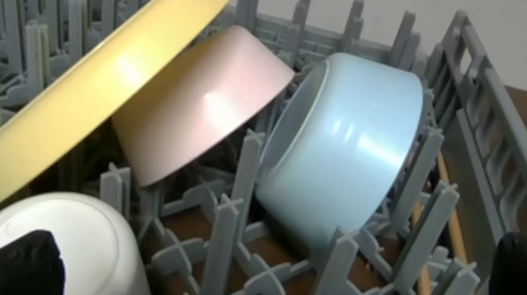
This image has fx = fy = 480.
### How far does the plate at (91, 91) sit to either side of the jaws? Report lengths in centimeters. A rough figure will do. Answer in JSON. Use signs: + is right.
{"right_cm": -7}

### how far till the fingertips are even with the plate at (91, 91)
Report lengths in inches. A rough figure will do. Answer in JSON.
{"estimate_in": 4}

